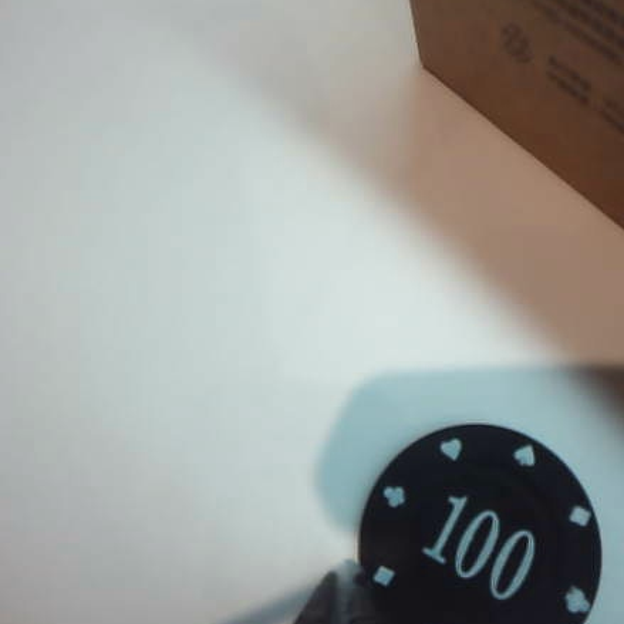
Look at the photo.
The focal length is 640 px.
Determine the left-right offset of the black chip from the fingertips. Reply in plain English. -> Roughly 0.021 metres to the right for the black chip.
the depth at the black chip? Reply in plain English. -> Roughly 0.103 metres from the viewpoint.
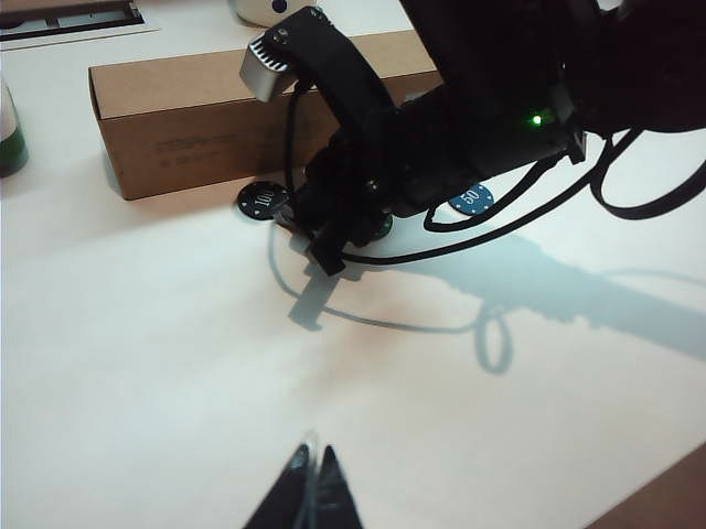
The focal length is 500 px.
Determine the left-right offset of the box seen at <182, 126> from the fingertips. Reply in plain English. -> Roughly 0.113 metres to the left for the box seen at <182, 126>.
the depth at the box seen at <182, 126>? Reply in plain English. -> Roughly 0.334 metres from the viewpoint.
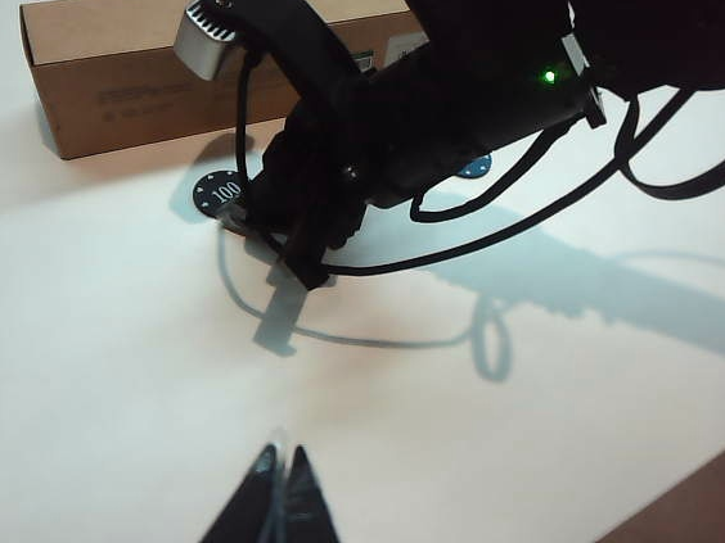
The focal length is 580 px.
Determine the left-right offset of the box seen at <115, 87> from the fingertips. Reply in plain English. -> Roughly 0.122 metres to the left for the box seen at <115, 87>.
the depth at the black chip seen at <217, 189>? Reply in plain English. -> Roughly 0.356 metres from the viewpoint.
